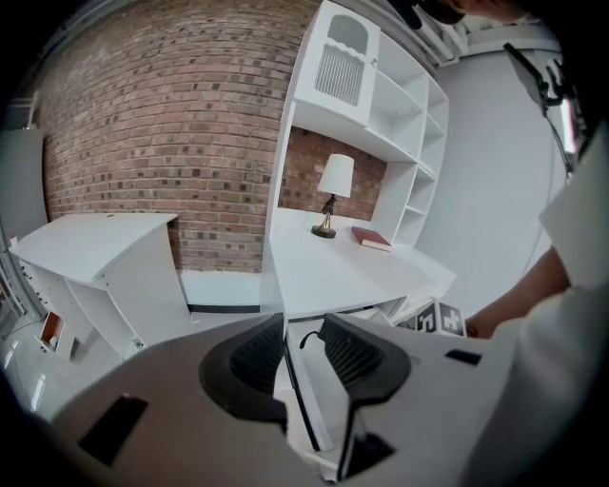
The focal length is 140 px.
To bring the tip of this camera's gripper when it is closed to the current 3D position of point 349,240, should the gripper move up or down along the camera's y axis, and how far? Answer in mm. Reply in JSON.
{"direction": "up", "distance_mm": 66}

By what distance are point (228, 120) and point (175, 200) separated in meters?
0.514

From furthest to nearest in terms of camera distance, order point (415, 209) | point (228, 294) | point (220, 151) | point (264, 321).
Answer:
point (228, 294) > point (415, 209) > point (220, 151) > point (264, 321)

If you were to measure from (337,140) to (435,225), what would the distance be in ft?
3.390

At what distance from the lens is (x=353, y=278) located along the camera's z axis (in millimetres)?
415

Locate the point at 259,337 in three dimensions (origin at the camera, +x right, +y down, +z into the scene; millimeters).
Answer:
(-28, 59, 78)

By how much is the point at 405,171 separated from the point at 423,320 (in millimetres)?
840

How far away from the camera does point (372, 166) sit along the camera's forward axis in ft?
2.871

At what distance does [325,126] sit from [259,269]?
3.056 feet

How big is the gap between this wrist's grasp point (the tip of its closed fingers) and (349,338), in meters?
0.038

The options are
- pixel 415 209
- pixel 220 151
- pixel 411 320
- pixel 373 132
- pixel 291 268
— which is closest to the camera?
pixel 411 320

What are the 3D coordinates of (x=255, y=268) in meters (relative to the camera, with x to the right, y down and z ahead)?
(-0.336, 0.181, 0.961)

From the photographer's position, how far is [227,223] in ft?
2.549

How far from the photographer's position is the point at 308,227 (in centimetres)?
78.3

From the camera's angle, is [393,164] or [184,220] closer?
[184,220]

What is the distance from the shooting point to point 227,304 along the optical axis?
971 mm

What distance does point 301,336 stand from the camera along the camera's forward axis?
1.250 feet

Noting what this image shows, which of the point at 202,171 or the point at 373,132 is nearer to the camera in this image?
the point at 373,132

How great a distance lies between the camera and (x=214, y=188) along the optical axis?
0.675 m

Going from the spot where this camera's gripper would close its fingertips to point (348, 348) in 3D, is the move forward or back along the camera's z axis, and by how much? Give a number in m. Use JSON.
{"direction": "back", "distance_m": 0.031}

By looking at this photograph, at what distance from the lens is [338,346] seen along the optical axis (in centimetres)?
9.1

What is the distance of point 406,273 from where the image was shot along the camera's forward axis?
512 millimetres

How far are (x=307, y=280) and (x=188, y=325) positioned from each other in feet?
3.518

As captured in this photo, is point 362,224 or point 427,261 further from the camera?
point 362,224

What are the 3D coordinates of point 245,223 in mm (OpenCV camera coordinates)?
(-342, -115, 809)

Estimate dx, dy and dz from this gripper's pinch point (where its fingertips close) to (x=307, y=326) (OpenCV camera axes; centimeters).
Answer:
(0.3, 18.8, 26.7)

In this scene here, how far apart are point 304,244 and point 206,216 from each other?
594 millimetres
